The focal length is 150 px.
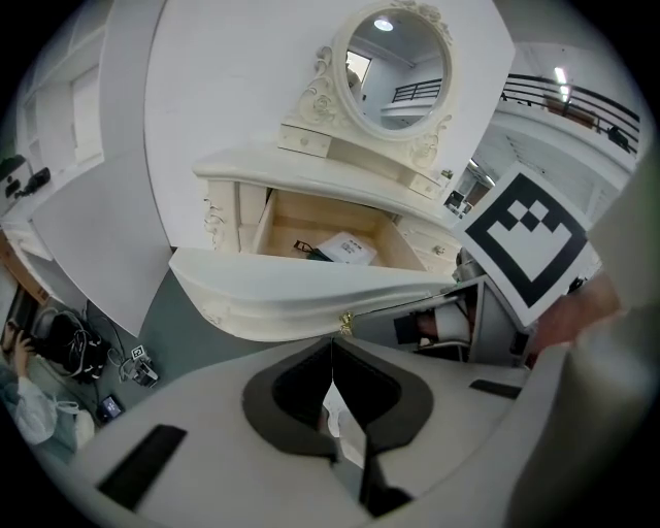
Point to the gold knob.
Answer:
[344,325]

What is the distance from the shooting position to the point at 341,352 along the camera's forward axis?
0.089 meters

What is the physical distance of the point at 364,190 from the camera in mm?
315

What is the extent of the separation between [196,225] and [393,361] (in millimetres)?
1029

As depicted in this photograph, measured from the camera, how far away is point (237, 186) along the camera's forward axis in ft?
0.914

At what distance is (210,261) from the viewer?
12.4 cm

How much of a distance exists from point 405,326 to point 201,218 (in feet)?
3.203

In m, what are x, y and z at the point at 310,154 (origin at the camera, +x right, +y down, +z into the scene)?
(-0.069, -0.369, 0.460)

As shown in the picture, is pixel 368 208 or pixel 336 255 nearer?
pixel 336 255

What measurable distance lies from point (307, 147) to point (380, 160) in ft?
1.008

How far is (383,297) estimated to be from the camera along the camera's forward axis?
0.188m

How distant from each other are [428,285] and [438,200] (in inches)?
29.92

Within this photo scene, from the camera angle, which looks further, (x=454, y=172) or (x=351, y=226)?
(x=454, y=172)

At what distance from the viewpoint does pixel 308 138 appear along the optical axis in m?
0.421

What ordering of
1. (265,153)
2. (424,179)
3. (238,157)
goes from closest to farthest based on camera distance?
(238,157)
(265,153)
(424,179)

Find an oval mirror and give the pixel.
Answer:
(398, 67)

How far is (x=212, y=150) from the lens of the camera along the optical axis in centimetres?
46.7

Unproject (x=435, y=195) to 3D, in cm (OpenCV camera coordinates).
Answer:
(49.8, -32.5, 62.9)

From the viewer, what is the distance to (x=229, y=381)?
0.050m
